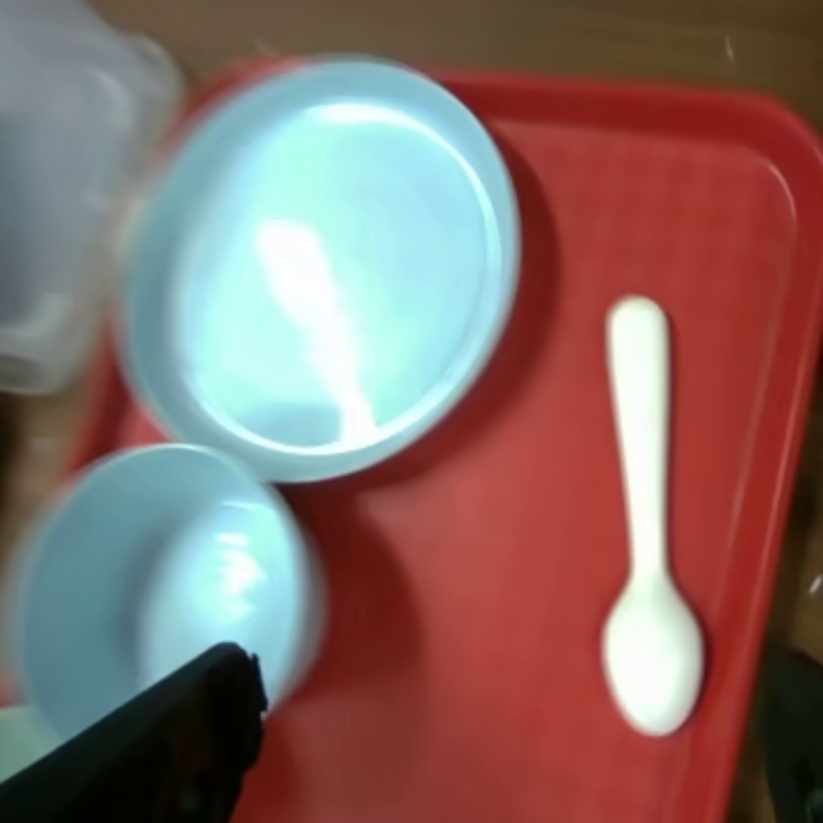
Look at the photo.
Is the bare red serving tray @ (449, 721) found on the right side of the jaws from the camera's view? No
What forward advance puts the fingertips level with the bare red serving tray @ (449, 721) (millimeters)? 136
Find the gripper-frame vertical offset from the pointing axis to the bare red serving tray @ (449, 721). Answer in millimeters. down by 155
